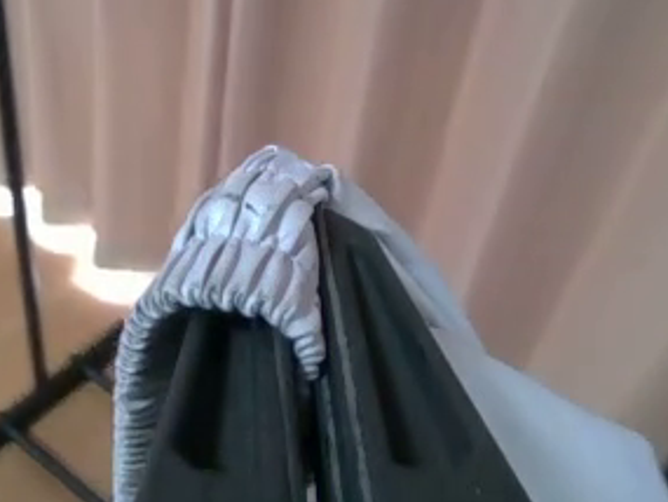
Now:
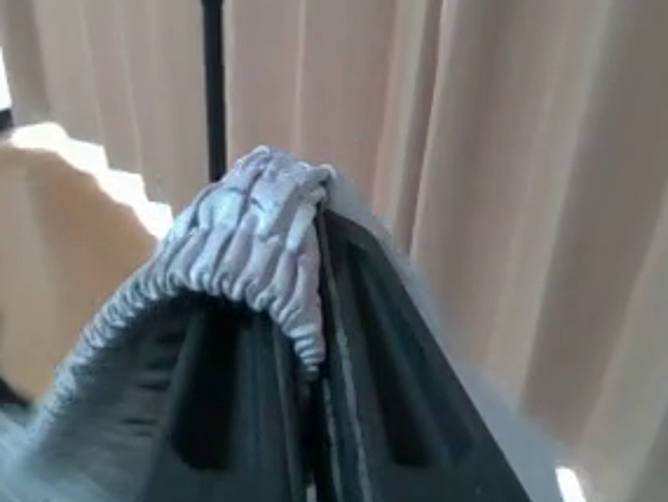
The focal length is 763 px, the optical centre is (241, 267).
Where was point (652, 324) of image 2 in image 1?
[444, 247]
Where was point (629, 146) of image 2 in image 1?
[417, 76]
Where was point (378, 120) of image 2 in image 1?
[180, 54]
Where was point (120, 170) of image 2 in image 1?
out of view
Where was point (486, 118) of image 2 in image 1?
[285, 49]
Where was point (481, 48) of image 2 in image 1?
out of view
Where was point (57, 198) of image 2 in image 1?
out of view
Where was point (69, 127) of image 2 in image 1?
out of view
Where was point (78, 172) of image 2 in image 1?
out of view
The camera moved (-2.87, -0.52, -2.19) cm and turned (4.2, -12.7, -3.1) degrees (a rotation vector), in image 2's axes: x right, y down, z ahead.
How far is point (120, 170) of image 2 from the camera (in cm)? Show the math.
Match in image 1: out of view, so can't triangulate
Depth by eye: about 154.3 cm
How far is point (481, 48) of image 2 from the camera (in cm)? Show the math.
Match in image 1: out of view, so can't triangulate
Depth by eye: about 81.6 cm
